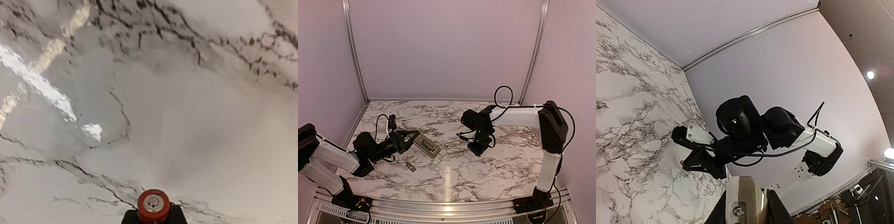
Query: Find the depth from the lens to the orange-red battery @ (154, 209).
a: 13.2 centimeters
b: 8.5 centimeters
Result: b
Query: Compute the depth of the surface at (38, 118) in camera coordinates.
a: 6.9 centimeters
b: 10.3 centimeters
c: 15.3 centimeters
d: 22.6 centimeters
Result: b
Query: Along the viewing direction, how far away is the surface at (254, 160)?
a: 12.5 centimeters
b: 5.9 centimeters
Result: a
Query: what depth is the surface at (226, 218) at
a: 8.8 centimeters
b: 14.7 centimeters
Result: b
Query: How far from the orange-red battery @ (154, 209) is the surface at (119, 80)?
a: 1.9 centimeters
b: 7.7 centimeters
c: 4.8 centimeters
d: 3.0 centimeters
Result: c
